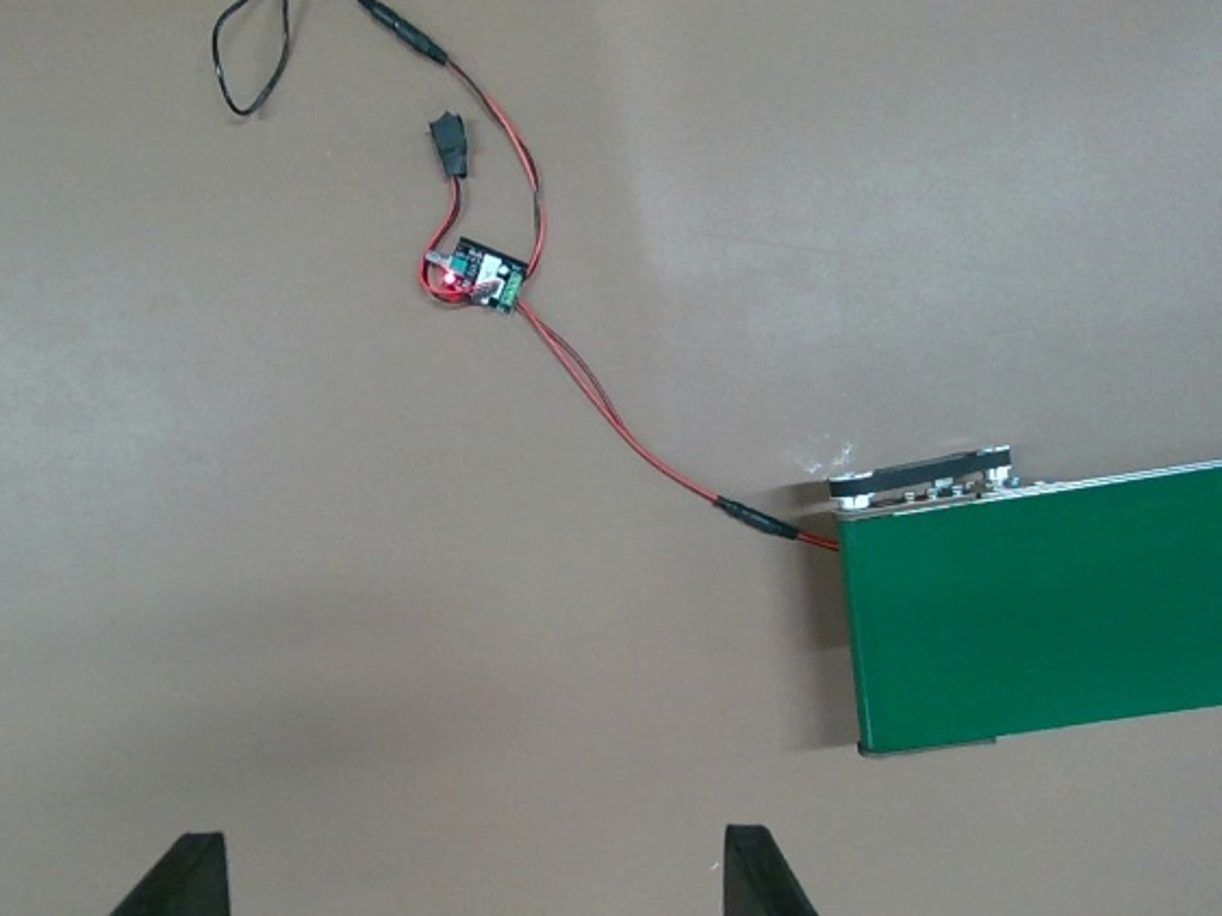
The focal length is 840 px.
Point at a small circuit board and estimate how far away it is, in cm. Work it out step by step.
Pixel: (491, 276)
Edges: (446, 260), (518, 290)
Apparent span = sqrt((518 - 446)^2 + (290 - 260)^2) = 78 px
Real span: about 5.1 cm
Depth = focal length * real span / apparent span = 840 * 5.1 / 78 = 54.9 cm
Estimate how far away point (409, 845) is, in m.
0.616
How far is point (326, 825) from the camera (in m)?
0.616
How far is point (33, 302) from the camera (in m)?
0.570
